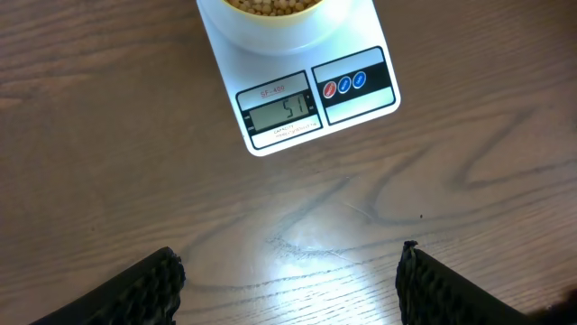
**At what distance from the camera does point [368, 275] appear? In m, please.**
0.294 metres

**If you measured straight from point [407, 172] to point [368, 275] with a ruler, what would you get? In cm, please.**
11.0 centimetres

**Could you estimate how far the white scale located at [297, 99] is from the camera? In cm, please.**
27.1 centimetres

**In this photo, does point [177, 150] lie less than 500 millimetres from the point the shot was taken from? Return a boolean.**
True

